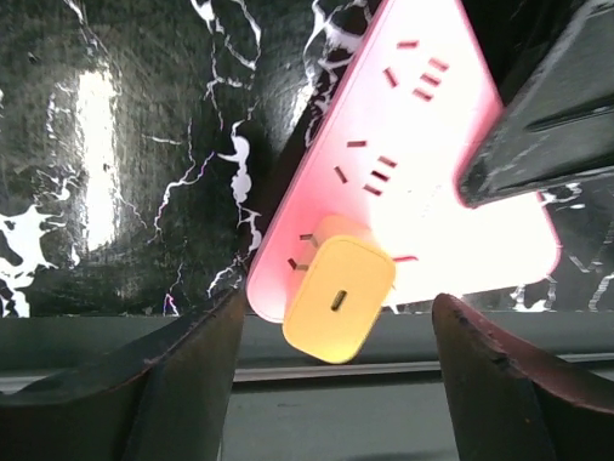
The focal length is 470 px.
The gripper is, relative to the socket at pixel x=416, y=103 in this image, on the left.
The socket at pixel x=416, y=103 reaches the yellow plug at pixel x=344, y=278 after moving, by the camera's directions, 29 mm to the left, 67 mm down and 27 mm back.
